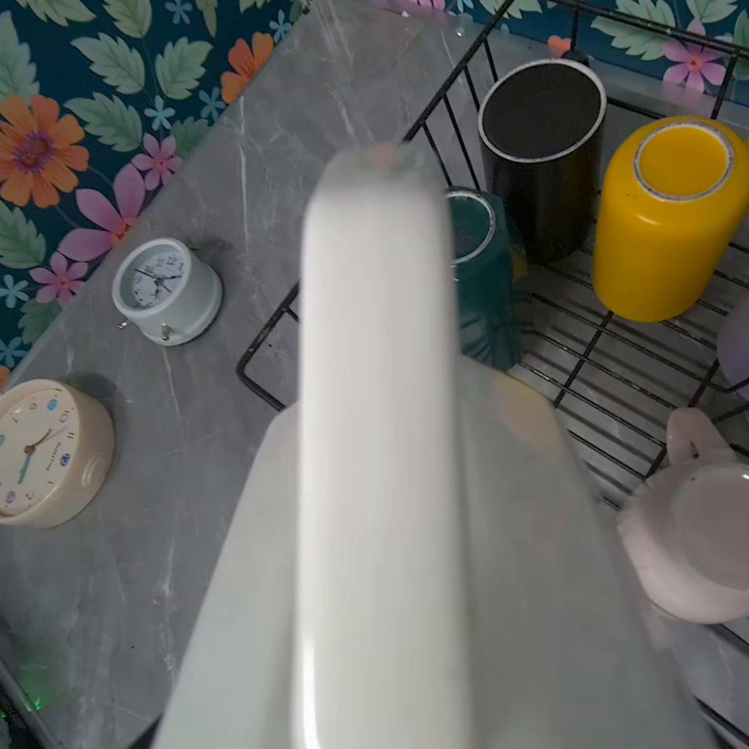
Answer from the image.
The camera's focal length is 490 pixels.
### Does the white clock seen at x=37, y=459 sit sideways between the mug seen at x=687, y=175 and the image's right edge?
no

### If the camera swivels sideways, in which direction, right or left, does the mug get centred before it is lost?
right

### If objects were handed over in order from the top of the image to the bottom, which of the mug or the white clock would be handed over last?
the white clock

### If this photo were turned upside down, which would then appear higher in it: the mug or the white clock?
the white clock

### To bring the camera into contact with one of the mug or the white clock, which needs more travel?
the white clock

